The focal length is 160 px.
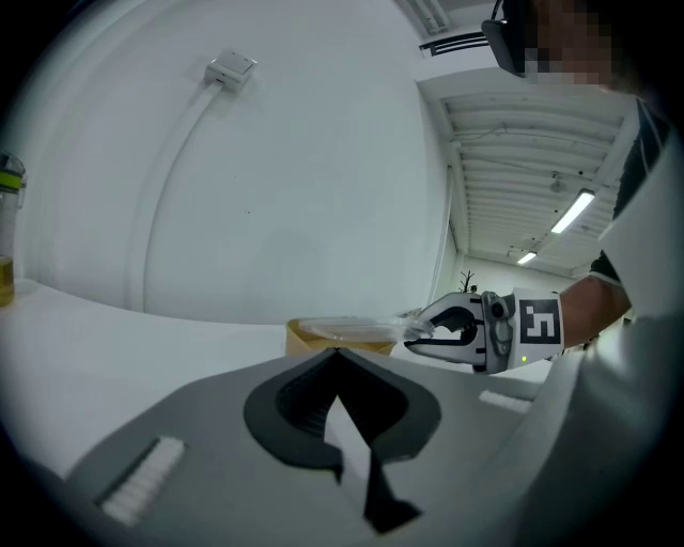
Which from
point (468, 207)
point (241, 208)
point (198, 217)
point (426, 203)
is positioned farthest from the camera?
point (468, 207)

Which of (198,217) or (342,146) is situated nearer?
(198,217)

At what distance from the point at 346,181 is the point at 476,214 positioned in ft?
12.627

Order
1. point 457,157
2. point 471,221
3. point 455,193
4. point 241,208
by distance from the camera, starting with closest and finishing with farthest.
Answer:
point 241,208
point 457,157
point 455,193
point 471,221

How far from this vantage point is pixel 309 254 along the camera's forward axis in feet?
1.454

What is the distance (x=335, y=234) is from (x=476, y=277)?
680.8cm

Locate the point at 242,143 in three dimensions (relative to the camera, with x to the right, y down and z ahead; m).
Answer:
(-0.210, -0.273, 0.261)

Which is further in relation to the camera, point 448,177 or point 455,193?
point 455,193

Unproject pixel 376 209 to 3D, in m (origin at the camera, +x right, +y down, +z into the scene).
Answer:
(0.149, -0.248, 0.625)

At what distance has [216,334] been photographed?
0.226 meters

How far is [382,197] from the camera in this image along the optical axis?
63.9cm

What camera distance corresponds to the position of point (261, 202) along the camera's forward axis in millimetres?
325

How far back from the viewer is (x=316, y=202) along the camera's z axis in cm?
42.7

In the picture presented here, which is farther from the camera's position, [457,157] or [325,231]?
[457,157]

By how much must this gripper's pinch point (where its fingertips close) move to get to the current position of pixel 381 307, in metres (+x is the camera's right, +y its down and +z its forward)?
(0.202, 0.135, 0.694)

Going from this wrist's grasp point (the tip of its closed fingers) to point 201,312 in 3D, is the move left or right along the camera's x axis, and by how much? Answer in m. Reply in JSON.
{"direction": "left", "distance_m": 0.300}

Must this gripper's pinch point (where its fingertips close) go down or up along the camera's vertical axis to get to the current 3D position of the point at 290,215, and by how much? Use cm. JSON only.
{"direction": "up", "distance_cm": 19.2}

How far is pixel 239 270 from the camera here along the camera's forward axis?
0.322m

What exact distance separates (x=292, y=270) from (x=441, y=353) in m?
0.367

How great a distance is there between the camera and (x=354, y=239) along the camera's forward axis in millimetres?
562

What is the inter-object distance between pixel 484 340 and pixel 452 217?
360.4 centimetres

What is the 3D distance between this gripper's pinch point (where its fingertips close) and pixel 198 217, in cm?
34.8

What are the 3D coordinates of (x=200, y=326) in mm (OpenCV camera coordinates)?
(-249, 100, 226)

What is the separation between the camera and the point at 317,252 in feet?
1.519

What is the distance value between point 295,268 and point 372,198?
40.9 cm

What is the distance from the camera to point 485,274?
15.902ft

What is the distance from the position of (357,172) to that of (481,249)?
652.0 cm
